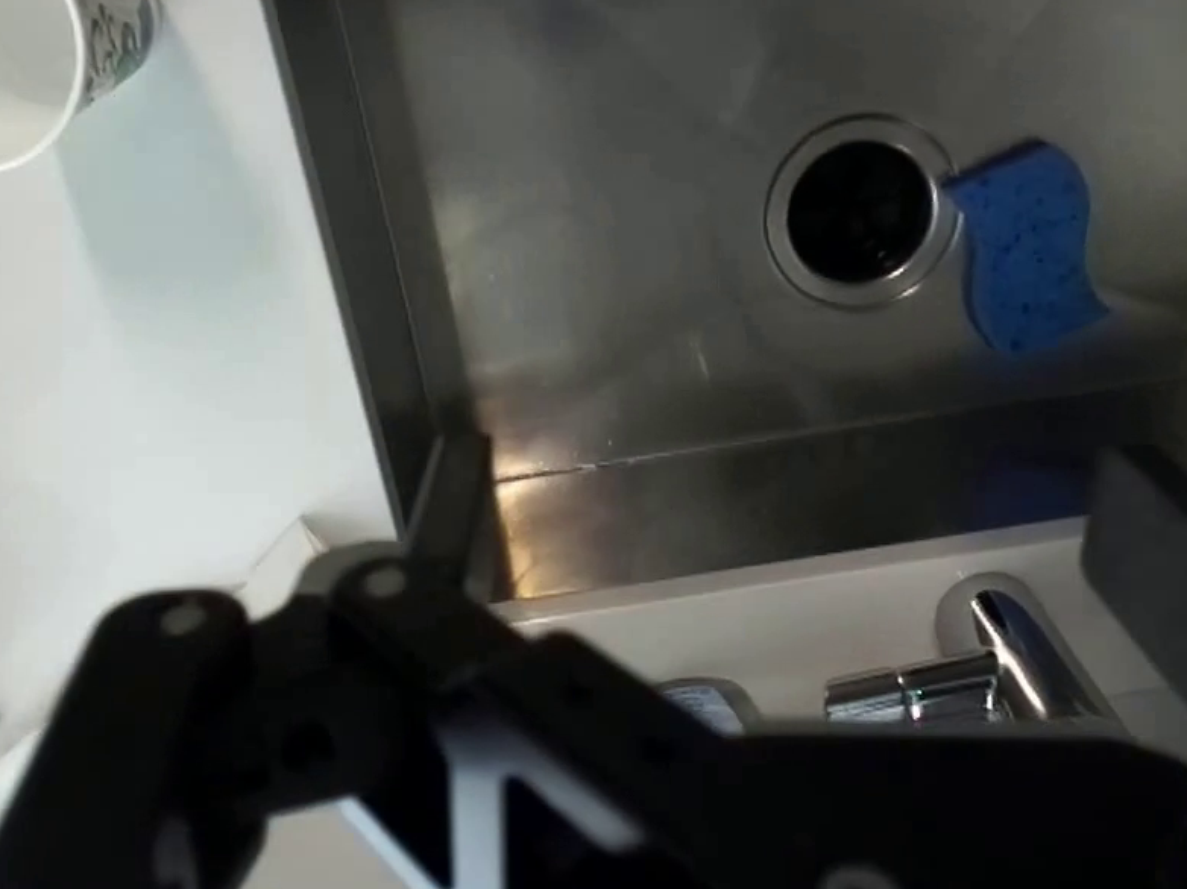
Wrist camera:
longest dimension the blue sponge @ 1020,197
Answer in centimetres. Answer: 12.2
